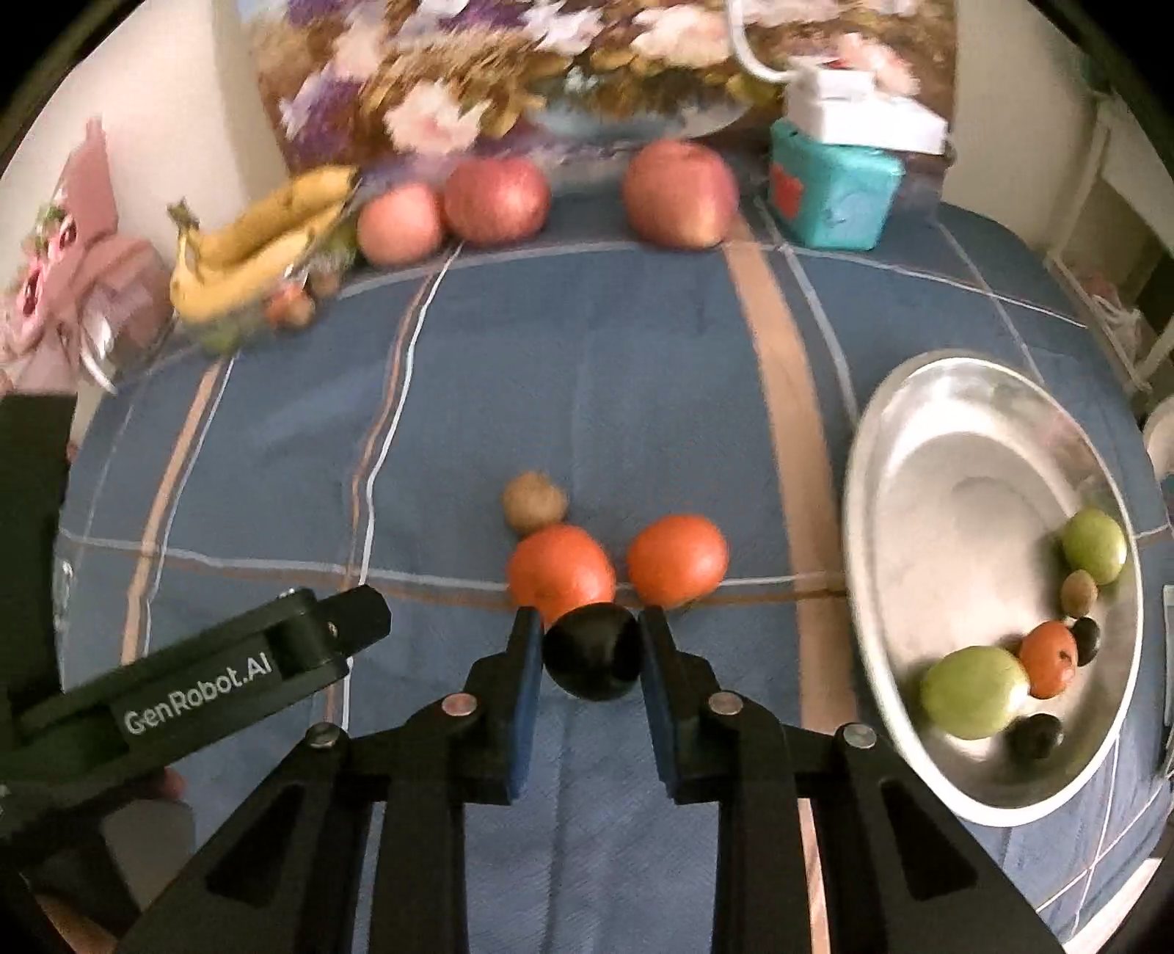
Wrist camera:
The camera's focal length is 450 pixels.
If the dark fruit seen at x=593, y=643 were picked up and set down at the silver tray seen at x=968, y=468, it would have traveled across the image to the right.
toward the dark fruit seen at x=593, y=643, the camera-relative depth direction for the silver tray seen at x=968, y=468: closer
In this photo, the way the silver tray seen at x=968, y=468 must go, left or right, to reach the tangerine seen at x=679, y=558 is left.
Sliding the silver tray seen at x=968, y=468 over to the dark fruit seen at x=593, y=643 would move it in the image in this vertical direction: down.
